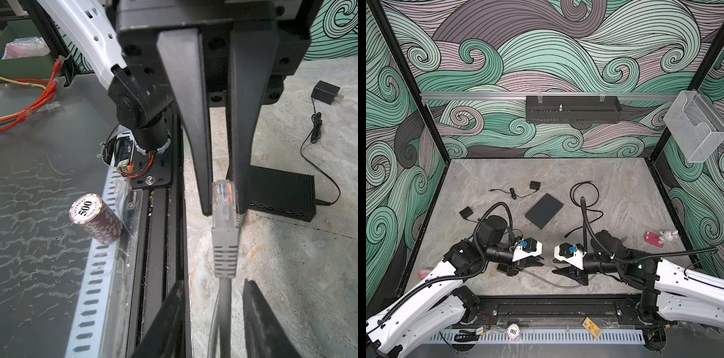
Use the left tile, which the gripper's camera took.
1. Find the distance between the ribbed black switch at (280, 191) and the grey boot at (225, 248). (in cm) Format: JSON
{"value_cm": 24.0}
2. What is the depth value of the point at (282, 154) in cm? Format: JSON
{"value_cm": 35.8}
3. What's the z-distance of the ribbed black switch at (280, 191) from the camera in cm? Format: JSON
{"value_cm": 29.1}
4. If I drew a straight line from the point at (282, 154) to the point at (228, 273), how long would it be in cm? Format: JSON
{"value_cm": 32.7}
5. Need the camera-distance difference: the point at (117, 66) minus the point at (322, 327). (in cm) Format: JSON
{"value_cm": 6.9}
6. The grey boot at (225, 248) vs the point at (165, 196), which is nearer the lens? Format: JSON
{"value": "grey boot at (225, 248)"}
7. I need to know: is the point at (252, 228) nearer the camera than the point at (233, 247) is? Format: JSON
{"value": false}
